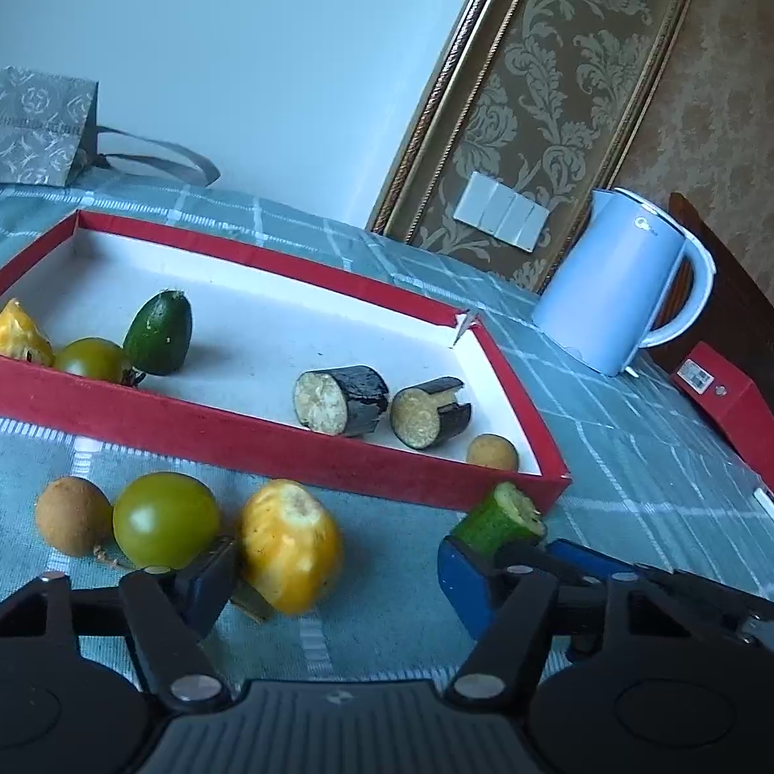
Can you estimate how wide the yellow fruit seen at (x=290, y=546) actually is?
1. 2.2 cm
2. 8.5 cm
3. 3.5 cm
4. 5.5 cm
3

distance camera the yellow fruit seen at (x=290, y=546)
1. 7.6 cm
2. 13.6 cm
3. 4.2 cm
2

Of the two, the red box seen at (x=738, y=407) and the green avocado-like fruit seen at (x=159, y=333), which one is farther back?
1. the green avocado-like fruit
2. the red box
2

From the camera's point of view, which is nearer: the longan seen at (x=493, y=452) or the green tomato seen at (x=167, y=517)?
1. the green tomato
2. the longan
1

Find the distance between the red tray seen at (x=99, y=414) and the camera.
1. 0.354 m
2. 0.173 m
2

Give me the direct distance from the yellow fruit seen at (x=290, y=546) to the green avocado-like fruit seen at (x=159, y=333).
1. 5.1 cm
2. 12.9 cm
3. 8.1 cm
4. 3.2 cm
2

